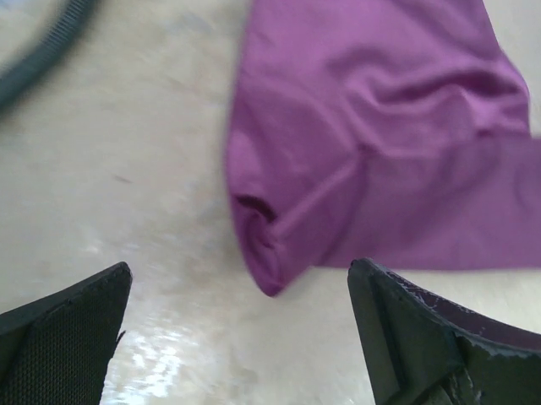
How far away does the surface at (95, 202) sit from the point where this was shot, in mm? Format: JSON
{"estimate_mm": 284}
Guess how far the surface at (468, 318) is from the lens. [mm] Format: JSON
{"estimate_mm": 90}
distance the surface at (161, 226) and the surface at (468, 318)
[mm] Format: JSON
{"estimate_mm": 238}
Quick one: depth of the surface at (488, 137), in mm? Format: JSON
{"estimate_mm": 319}
